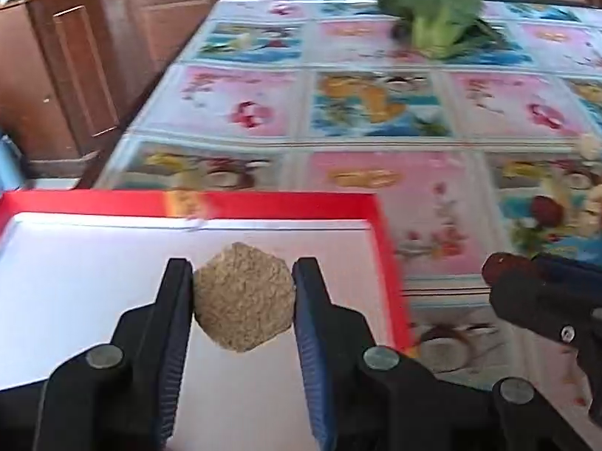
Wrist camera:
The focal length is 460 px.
1. What does the grainy ball at 245,287 measure across?
26 millimeters
